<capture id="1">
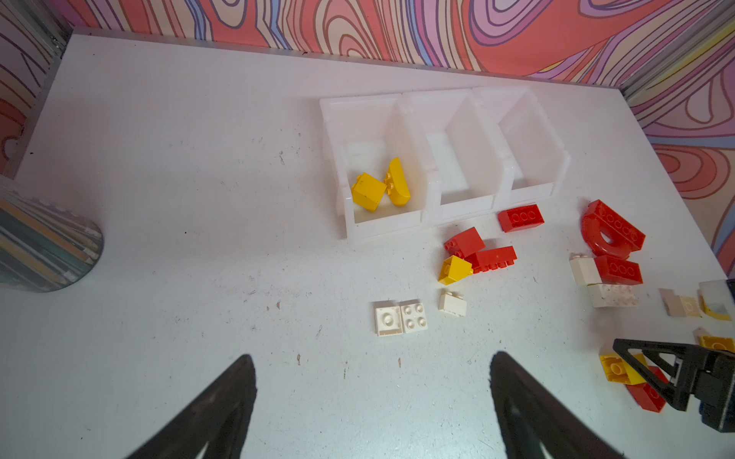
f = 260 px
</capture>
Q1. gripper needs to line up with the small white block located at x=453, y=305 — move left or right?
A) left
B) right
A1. B

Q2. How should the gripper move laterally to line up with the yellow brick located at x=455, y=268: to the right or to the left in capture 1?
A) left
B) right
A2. B

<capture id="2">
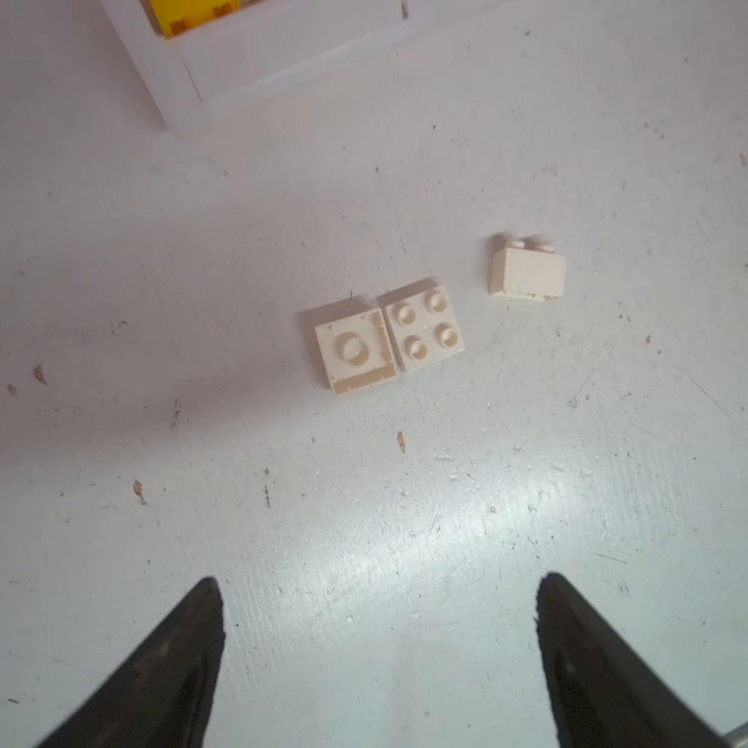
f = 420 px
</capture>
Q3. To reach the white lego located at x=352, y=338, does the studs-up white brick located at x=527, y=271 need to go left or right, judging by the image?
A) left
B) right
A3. A

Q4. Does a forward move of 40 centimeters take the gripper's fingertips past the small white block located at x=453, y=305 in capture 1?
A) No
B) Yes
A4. B

